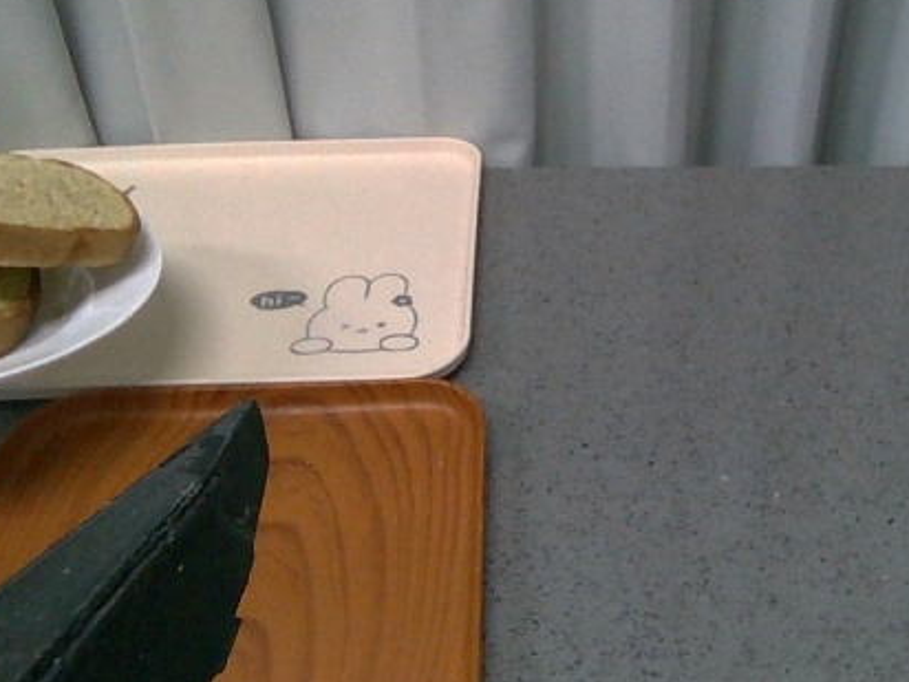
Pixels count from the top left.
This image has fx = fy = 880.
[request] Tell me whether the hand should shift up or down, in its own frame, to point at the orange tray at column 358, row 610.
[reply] Shift down.
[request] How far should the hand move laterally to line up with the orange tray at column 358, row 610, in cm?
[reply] Around 8 centimetres to the left.
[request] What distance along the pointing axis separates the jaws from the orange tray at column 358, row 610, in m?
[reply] 0.14 metres along the approach axis.
